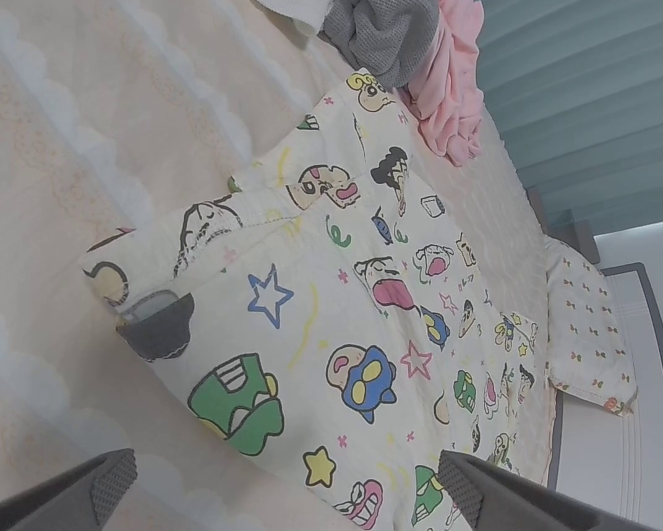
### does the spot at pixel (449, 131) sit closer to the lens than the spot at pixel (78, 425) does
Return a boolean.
False

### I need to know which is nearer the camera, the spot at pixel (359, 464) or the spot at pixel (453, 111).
The spot at pixel (359, 464)

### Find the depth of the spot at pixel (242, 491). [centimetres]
12.1 centimeters

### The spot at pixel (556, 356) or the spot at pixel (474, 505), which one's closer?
The spot at pixel (474, 505)

